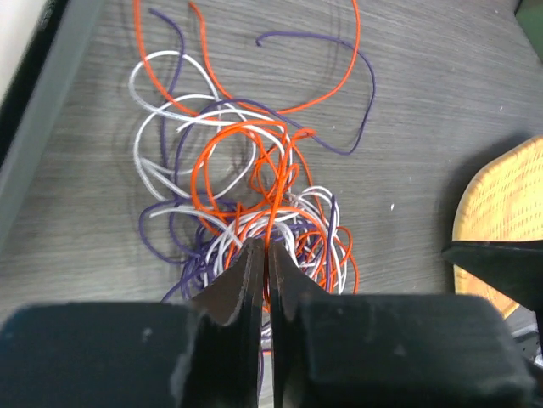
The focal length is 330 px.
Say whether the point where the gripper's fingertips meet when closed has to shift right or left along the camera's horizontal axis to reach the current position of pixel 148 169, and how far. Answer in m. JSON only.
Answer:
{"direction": "left", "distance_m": 0.065}

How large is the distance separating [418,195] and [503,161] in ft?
0.312

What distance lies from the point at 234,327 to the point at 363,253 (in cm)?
25.3

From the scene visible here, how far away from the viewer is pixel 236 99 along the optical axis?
195 mm

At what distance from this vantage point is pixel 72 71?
0.106 m

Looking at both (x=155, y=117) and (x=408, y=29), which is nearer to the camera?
(x=155, y=117)

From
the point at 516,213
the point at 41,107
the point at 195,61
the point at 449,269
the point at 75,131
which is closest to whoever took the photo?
the point at 41,107

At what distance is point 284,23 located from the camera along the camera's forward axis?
204 millimetres

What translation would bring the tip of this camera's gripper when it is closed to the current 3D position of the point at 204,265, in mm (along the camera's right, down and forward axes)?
(-37, 17, 47)

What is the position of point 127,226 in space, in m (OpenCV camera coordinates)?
(-0.080, 0.011, 0.184)

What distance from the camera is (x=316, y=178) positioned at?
0.241m

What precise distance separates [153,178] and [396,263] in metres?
0.227

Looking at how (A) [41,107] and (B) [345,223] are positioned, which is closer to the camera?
(A) [41,107]

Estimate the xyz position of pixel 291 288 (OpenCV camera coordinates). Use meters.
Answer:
(0.005, 0.022, 0.088)

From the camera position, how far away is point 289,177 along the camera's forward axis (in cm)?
22.1

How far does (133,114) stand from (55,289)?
100mm

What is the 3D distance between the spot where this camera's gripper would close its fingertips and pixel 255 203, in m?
0.074

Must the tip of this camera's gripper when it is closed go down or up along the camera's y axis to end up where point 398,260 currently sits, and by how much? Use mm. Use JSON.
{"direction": "down", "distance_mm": 32}

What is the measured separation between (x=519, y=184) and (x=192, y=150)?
1.203 feet

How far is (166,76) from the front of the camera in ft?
0.584

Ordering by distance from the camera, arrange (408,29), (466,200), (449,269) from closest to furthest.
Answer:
(408,29) < (466,200) < (449,269)

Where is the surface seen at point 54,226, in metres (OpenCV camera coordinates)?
(-0.110, 0.010, 0.167)

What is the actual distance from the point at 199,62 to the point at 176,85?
19 mm

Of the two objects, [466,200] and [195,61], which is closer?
[195,61]

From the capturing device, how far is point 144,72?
6.79 inches

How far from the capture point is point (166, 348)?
0.103ft

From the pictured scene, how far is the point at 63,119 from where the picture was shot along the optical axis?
0.523 feet
